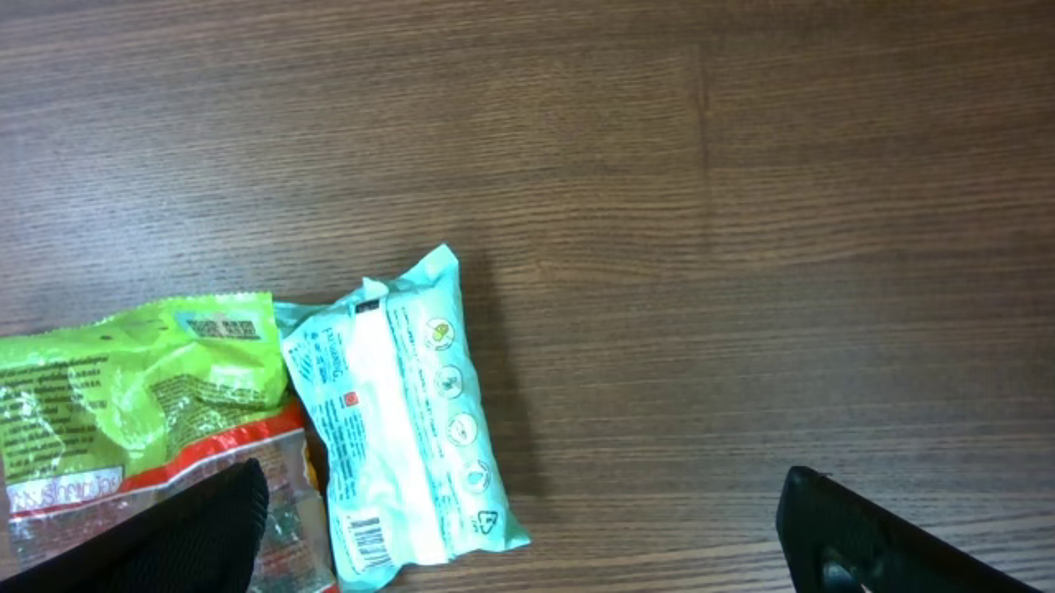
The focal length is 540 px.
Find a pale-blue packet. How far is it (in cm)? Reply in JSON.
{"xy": [404, 430], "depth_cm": 20.6}
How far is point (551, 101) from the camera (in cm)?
23.5
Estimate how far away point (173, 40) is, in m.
0.240
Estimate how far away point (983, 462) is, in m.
0.228
